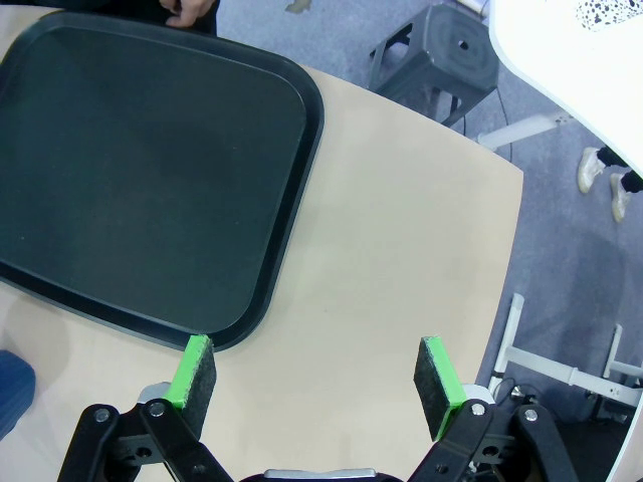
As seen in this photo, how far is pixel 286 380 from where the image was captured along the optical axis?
315 mm

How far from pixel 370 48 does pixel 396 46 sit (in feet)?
0.342

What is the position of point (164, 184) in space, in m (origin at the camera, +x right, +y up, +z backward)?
(-0.133, 0.055, -0.285)

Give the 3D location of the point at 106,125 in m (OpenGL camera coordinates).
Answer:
(-0.190, 0.110, -0.270)

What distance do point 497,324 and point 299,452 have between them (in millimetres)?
1290

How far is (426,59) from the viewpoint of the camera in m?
0.880

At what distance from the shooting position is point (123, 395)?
0.278 metres

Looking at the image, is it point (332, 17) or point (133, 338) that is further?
point (332, 17)

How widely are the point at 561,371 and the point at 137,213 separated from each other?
4.425 feet

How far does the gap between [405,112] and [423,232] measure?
122 millimetres

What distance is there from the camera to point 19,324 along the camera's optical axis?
0.252 meters

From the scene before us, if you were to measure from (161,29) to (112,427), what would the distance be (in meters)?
0.331

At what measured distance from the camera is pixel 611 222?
156.5cm

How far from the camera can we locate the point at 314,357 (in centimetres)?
32.1

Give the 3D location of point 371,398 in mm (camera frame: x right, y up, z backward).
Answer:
(48, -146, -334)

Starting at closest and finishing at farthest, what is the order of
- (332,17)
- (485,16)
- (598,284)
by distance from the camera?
(332,17)
(485,16)
(598,284)

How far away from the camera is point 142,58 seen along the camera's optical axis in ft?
0.903

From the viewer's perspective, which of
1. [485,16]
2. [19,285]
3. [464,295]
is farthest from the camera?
[485,16]

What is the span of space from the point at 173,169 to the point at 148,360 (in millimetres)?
168

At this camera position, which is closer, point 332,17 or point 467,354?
point 467,354

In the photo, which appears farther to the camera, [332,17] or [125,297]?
[332,17]

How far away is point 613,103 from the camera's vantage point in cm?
43.9

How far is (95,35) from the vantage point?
0.858ft
